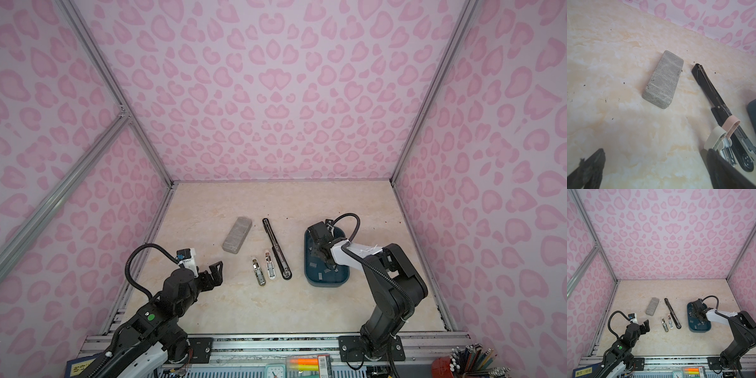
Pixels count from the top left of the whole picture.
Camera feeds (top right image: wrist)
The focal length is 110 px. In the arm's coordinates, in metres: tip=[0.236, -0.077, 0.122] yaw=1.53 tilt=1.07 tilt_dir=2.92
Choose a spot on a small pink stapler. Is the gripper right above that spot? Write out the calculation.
Small pink stapler: pixel (730, 126)
Where the gripper would land: (633, 161)
Error right in the picture: about 0.186 m
Error up in the picture: about 0.056 m
Picture right, in the arm's axes = (cos(yaw), sin(yaw)) = (cos(1.53), sin(1.53)) = (0.041, 0.999)
Picture up, in the arm's axes = (-sin(yaw), cos(yaw)) = (-0.999, 0.041)
Move = error right * picture right + error up * picture up = 0.186 * (0.041, 0.999) + 0.056 * (-0.999, 0.041) = (-0.048, 0.188) m
New position = tip + move = (0.236, -0.077) + (-0.048, 0.188) = (0.188, 0.111) m
Distance to move = sqrt((-0.048)^2 + 0.188^2) = 0.194 m
Lined up (within 0.02 m)? 0.194 >= 0.02, so no
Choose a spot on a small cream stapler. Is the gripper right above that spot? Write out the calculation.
Small cream stapler: pixel (715, 137)
Where the gripper would land: (633, 161)
Error right in the picture: about 0.139 m
Error up in the picture: about 0.033 m
Picture right, in the arm's axes = (cos(yaw), sin(yaw)) = (cos(1.53), sin(1.53)) = (0.041, 0.999)
Picture up, in the arm's axes = (-sin(yaw), cos(yaw)) = (-0.999, 0.041)
Move = error right * picture right + error up * picture up = 0.139 * (0.041, 0.999) + 0.033 * (-0.999, 0.041) = (-0.027, 0.140) m
New position = tip + move = (0.236, -0.077) + (-0.027, 0.140) = (0.209, 0.063) m
Distance to move = sqrt((-0.027)^2 + 0.140^2) = 0.143 m
Lined up (within 0.02 m)? 0.143 >= 0.02, so no
